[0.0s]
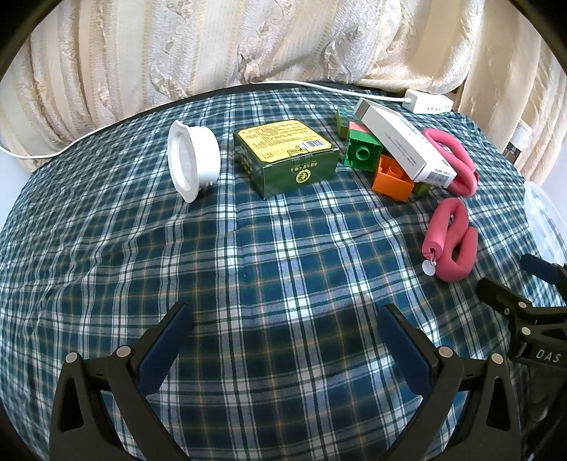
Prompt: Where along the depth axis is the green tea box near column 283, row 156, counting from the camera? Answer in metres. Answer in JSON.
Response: {"value_m": 0.144}

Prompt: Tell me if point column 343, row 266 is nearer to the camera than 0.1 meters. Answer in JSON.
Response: {"value": false}

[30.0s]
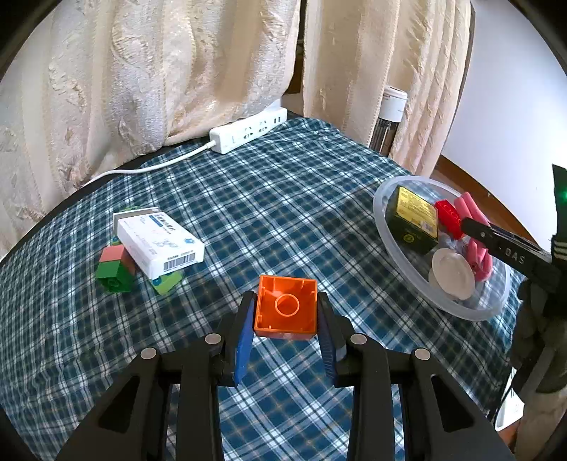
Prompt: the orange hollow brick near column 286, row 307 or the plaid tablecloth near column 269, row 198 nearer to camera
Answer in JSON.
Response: {"value": "orange hollow brick"}

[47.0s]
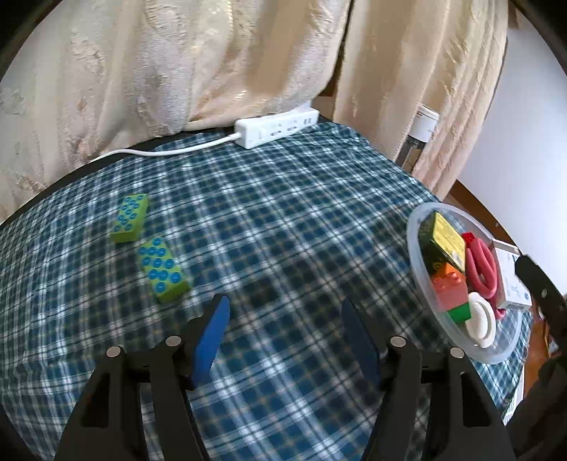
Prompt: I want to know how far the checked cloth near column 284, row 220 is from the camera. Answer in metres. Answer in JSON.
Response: {"value_m": 0.233}

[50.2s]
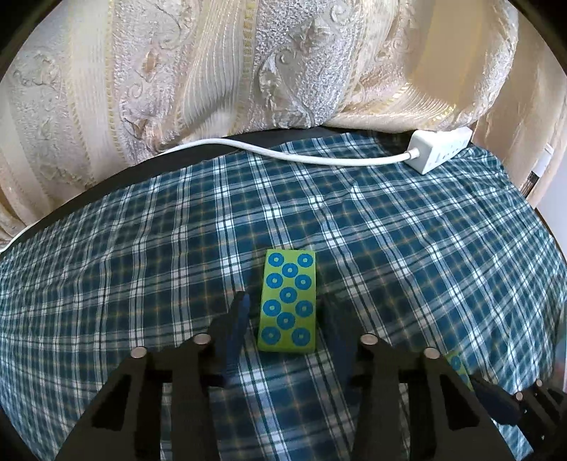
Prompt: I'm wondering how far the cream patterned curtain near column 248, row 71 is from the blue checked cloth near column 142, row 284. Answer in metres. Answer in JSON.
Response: {"value_m": 0.200}

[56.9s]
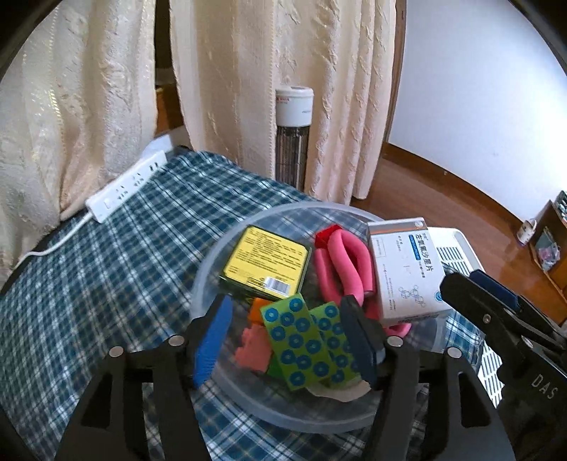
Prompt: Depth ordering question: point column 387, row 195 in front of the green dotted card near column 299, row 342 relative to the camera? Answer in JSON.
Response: {"value": false}

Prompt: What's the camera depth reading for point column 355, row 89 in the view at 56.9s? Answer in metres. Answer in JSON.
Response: {"value_m": 0.823}

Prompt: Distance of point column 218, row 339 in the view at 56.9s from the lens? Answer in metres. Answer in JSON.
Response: {"value_m": 0.095}

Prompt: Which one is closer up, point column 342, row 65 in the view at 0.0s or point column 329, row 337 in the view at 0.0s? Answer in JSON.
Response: {"value": "point column 329, row 337 in the view at 0.0s"}

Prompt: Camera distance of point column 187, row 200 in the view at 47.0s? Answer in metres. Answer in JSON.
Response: {"value_m": 0.237}

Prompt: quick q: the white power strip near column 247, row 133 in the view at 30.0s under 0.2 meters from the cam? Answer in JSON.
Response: {"value": false}

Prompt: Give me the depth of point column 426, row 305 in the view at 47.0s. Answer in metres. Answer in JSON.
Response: {"value_m": 0.155}

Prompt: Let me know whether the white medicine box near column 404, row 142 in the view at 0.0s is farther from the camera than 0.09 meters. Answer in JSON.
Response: {"value": true}

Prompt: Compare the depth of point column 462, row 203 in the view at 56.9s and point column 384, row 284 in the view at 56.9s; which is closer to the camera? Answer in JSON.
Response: {"value": "point column 384, row 284 in the view at 56.9s"}

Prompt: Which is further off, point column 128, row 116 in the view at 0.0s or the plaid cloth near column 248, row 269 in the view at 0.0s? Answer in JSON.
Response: {"value": "point column 128, row 116 in the view at 0.0s"}

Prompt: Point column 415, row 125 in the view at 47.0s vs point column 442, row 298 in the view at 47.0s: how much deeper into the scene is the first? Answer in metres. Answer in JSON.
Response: {"value_m": 0.301}

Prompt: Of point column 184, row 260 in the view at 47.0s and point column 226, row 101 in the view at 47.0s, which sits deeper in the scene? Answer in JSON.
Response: {"value": "point column 226, row 101 in the view at 47.0s"}

